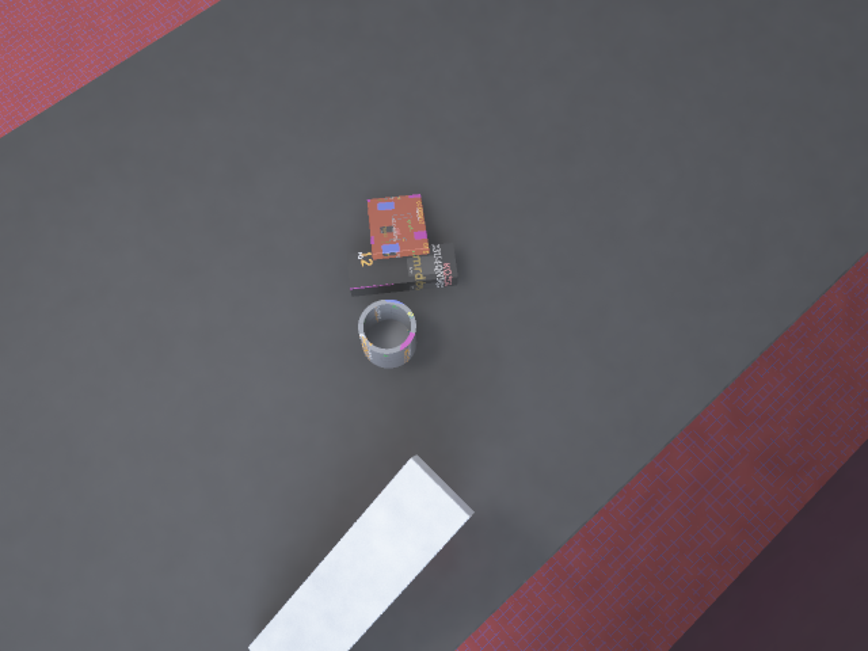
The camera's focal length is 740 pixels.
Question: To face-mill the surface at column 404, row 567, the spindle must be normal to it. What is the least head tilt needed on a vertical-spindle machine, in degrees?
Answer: 30

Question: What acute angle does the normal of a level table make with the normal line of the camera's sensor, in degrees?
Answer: 21

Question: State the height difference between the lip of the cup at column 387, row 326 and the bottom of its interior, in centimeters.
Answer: 3.8

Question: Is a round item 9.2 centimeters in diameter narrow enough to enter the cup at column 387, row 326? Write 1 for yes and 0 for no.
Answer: 0

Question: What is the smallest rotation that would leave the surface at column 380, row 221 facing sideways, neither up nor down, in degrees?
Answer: 72

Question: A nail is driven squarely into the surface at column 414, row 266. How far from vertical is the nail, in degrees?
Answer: 0

